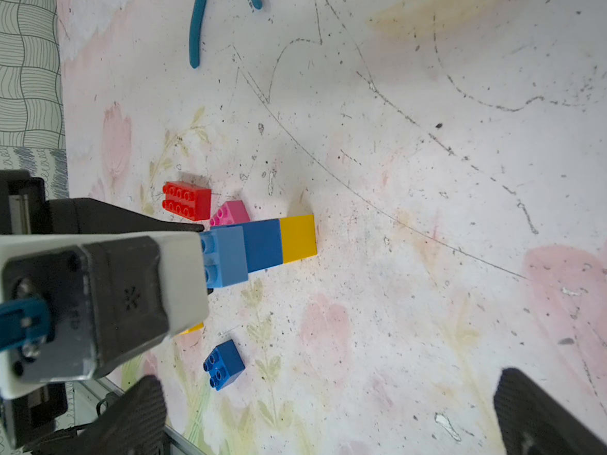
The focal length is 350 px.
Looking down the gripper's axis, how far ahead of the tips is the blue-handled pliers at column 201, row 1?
34.6 cm

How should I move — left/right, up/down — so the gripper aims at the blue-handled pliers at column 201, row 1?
13.4 cm left, 9.5 cm up

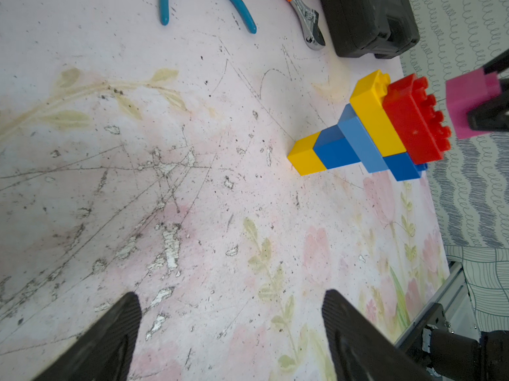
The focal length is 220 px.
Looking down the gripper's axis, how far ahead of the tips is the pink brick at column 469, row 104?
9.0 cm

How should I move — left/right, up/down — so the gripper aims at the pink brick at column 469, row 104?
15.9 cm right, 6.4 cm up

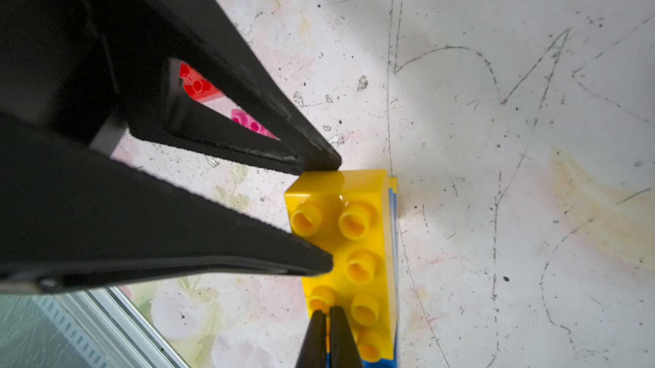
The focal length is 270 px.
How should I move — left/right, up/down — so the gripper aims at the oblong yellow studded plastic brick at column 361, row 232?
1.1 cm right, 3.7 cm up

